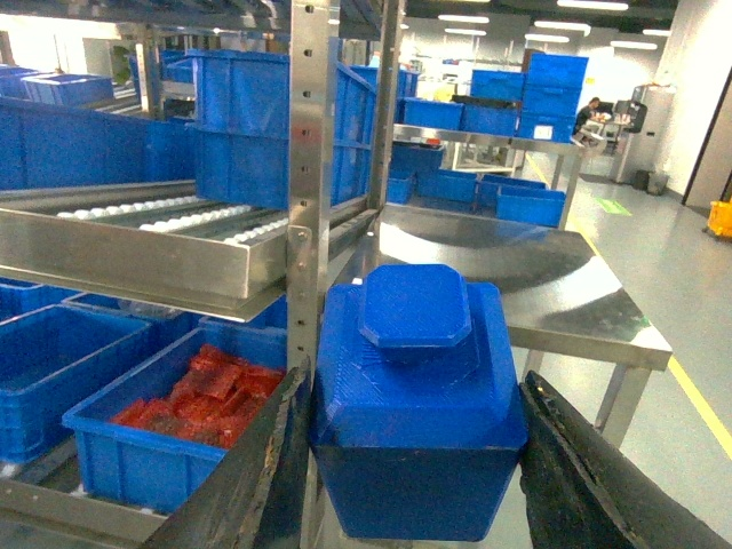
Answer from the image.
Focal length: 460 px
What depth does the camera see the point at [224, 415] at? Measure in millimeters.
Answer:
It's about 1035 mm away.
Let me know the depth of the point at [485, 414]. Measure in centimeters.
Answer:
I'd say 8.5 cm.
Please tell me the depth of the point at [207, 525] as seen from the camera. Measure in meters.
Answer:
Somewhere near 0.061 m.
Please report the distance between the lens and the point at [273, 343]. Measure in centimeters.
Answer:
It's 124.0 cm away.
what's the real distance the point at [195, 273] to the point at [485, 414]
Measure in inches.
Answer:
My estimate is 22.2 in.
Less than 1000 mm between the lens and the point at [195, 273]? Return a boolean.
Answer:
True
